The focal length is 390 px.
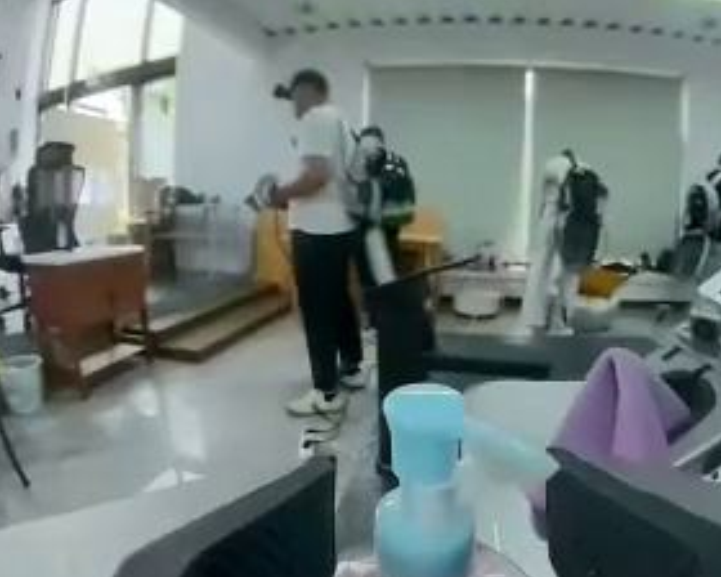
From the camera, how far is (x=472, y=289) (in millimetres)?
3457

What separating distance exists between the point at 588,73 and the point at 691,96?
1.140 metres

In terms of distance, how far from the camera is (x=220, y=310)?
10.437 feet

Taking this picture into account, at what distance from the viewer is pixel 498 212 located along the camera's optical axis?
3.829 m

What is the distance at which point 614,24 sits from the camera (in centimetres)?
275.4

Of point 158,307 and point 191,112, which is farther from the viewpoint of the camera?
point 191,112

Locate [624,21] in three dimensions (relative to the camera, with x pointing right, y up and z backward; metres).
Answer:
(2.372, 2.536, -2.644)

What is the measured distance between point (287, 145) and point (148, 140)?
1927 millimetres

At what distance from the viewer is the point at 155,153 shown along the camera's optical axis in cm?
454.5

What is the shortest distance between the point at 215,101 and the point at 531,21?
3551 mm

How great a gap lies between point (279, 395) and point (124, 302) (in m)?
1.082

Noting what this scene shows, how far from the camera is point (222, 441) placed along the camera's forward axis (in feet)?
5.541

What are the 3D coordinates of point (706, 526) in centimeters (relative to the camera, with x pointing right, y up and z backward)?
(6.6, -5.0, -5.2)

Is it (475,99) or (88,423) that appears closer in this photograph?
(88,423)

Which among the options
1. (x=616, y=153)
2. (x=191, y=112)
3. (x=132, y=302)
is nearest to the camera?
(x=132, y=302)

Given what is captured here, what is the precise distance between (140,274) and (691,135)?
494.7cm

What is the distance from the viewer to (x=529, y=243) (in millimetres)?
3802

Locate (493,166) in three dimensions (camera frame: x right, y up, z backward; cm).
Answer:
(134.5, 127.5, -374.1)

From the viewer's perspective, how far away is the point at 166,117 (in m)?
4.405

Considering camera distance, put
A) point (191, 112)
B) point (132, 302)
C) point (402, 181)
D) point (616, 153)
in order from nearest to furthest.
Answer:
point (132, 302), point (402, 181), point (616, 153), point (191, 112)

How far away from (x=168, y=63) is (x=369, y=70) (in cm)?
246.5

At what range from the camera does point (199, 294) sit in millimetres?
3471
